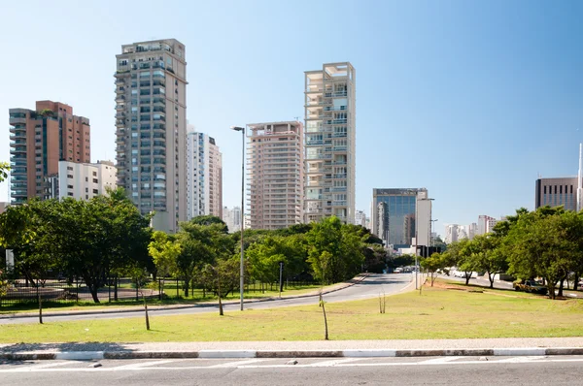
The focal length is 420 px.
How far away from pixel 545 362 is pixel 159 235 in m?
42.0

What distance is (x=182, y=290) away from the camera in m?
59.5

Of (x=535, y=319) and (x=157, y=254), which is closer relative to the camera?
(x=535, y=319)

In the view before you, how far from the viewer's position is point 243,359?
1261 centimetres

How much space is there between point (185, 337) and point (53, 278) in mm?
71068

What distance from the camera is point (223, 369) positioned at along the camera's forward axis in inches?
451

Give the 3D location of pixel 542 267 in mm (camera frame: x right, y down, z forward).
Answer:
(26009, 7697, 43781)

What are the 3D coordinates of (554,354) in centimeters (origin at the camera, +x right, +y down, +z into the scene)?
(781, 481, 1257)

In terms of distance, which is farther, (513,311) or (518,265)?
(518,265)

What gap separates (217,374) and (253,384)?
1312mm

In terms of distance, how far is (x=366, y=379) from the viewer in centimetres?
1050

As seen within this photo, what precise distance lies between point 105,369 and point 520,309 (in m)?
26.4

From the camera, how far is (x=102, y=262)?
42.4m

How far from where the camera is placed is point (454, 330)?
1641 cm

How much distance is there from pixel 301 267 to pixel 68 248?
1419 inches

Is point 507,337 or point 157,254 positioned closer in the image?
point 507,337

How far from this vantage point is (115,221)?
4291cm

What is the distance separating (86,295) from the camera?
2114 inches

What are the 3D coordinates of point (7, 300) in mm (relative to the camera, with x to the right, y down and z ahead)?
(-26783, 10118, 39844)

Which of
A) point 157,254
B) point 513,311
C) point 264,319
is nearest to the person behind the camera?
point 264,319

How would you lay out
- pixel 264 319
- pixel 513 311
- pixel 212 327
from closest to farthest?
pixel 212 327 → pixel 264 319 → pixel 513 311

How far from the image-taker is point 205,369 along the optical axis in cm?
1146

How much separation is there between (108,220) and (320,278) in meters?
35.7
